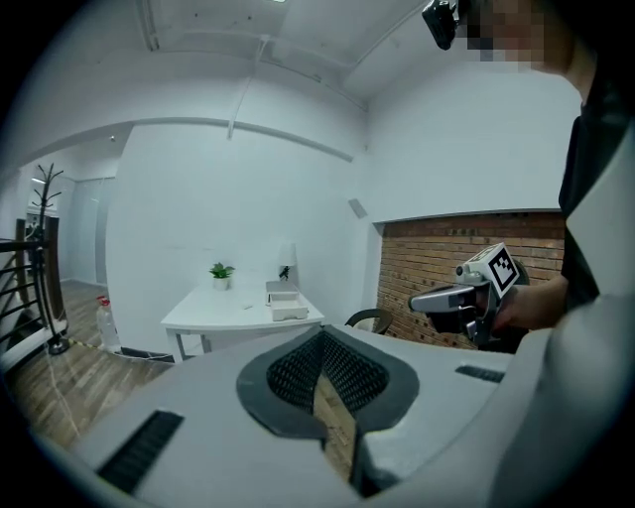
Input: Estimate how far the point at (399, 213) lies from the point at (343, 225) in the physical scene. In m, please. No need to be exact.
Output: about 0.6 m
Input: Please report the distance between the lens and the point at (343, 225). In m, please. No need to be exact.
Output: about 1.5 m
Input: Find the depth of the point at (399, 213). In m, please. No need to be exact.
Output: about 1.2 m
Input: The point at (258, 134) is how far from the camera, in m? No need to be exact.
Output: about 1.1 m
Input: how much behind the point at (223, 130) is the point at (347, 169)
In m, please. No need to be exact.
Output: about 0.6 m
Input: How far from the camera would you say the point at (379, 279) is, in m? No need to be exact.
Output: about 1.6 m
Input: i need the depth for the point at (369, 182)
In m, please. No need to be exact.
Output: about 1.5 m
